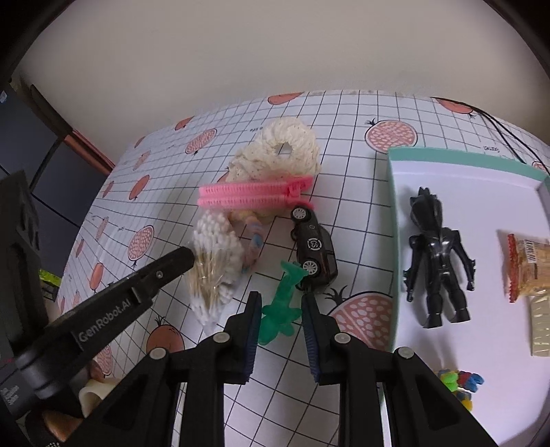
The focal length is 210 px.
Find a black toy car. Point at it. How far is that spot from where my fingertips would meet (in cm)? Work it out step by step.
Where the fingertips would meet: at (280, 300), depth ≈ 12.9 cm
Black toy car: at (316, 257), depth ≈ 14.4 cm
Ahead = object depth - fingertip depth = 14.4 - 12.9 = 1.5 cm
Right of the fingertips ≈ 2.4 cm
Down from the fingertips ≈ -2.7 cm
Straight-line distance = √(ahead² + right² + down²) = √(1.5² + 2.4² + (-2.7)²) = 3.9 cm
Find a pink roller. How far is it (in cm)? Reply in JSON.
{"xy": [291, 186], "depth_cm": 17.1}
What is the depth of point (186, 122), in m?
0.43
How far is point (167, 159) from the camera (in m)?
0.37
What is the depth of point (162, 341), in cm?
19.2
